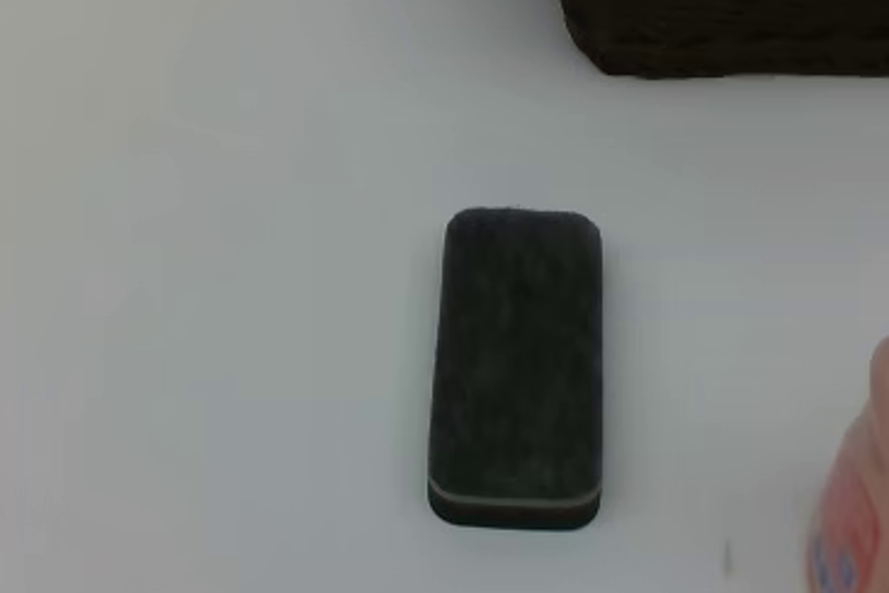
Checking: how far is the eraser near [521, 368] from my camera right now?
44.0 centimeters
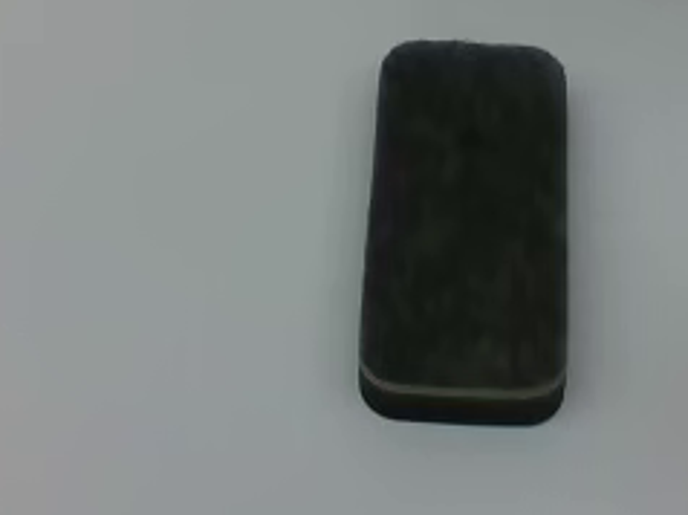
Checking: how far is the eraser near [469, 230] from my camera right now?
37.8 centimeters
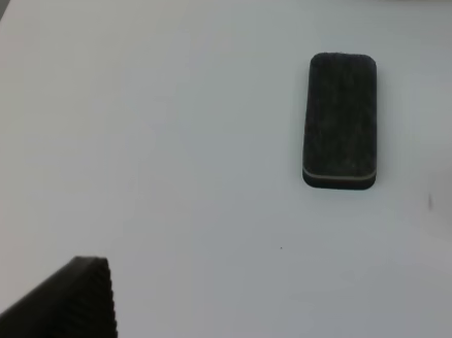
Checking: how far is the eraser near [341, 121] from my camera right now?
37.8 centimeters
